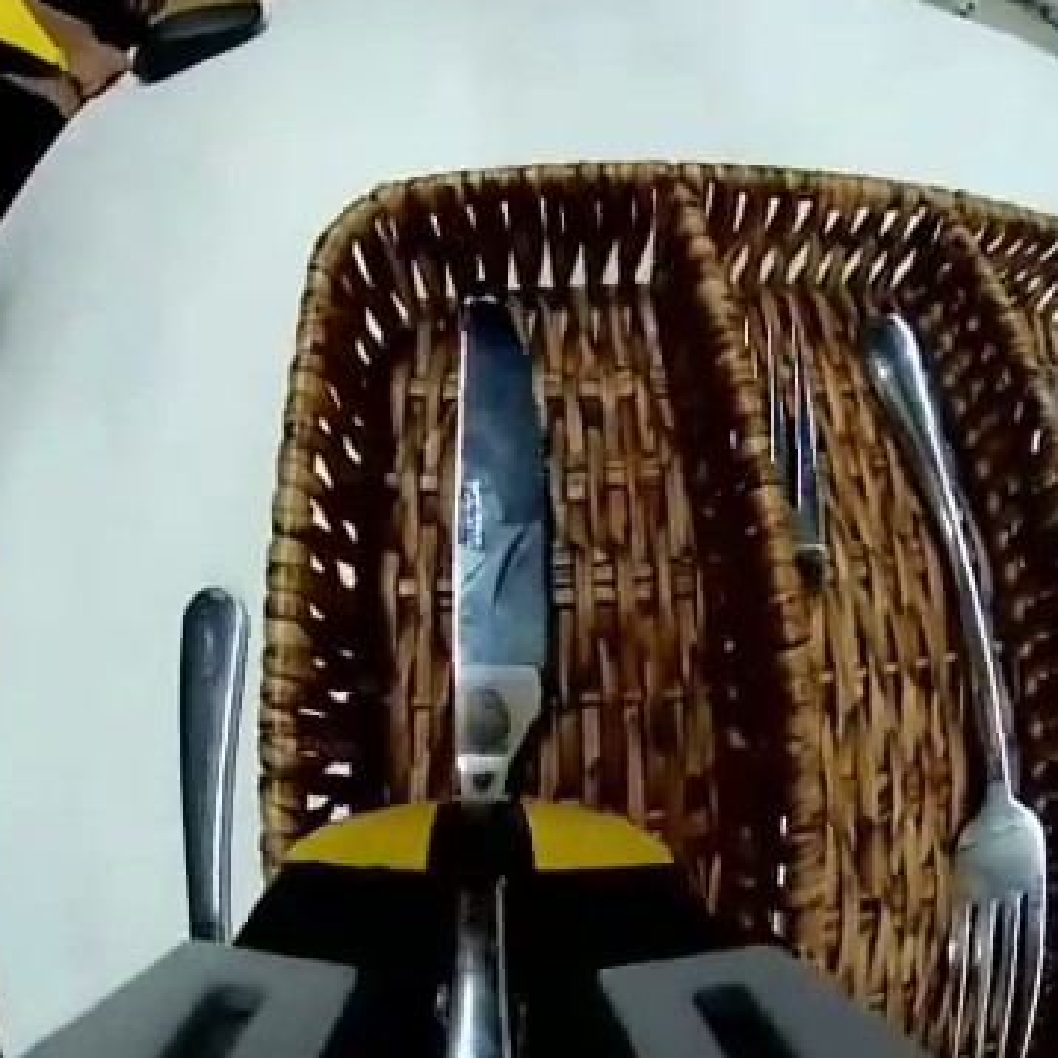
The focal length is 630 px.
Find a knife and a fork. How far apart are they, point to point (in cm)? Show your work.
Knife: at (500, 521), depth ≈ 13.2 cm
Fork: at (893, 359), depth ≈ 14.6 cm
Gap in the image plane ≈ 12.5 cm
Depth gap = 14.6 − 13.2 = 1.4 cm
Straight-line distance = √(gap in the image plane² + depth gap²) = √(12.5² + 1.4²) = 12.6 cm
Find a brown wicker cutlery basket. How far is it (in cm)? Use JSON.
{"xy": [763, 719], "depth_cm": 10.1}
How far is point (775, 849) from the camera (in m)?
0.087
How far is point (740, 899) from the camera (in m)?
0.104
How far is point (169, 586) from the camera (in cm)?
16.4
